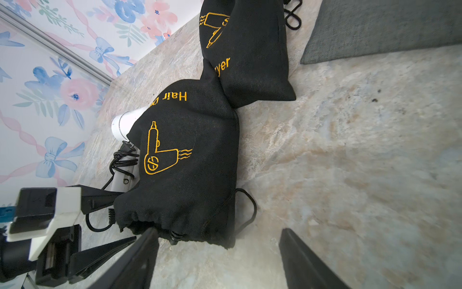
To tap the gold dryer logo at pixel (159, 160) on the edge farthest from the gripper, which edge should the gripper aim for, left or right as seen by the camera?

left

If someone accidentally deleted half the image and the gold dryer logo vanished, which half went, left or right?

left

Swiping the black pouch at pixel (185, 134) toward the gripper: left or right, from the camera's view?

right

